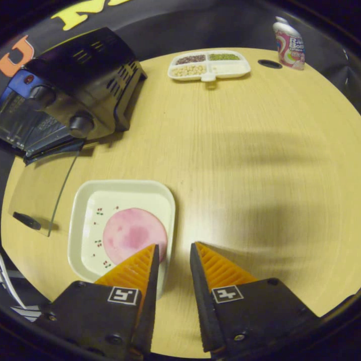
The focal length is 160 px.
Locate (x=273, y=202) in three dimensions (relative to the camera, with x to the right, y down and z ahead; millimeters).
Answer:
(89, 23, 133)

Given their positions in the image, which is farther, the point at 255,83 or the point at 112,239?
the point at 255,83

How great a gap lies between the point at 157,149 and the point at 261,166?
0.12m

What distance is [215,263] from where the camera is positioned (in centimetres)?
10.4

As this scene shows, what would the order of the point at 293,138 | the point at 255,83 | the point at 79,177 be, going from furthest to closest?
1. the point at 79,177
2. the point at 255,83
3. the point at 293,138

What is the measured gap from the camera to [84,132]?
0.561 ft

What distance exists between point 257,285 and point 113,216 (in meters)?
0.16

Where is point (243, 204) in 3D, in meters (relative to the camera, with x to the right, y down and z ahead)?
(0.060, 0.025, 0.142)

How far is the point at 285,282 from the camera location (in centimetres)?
9.8

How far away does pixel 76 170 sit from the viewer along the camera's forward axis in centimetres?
24.1

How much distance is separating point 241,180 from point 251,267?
3.79 inches

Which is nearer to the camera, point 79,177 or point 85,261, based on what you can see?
point 85,261

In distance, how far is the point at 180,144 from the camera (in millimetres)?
188

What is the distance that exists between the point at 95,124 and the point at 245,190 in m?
0.20

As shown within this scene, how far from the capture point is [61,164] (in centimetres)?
26.3

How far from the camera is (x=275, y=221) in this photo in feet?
0.41

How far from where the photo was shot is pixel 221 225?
0.14 m
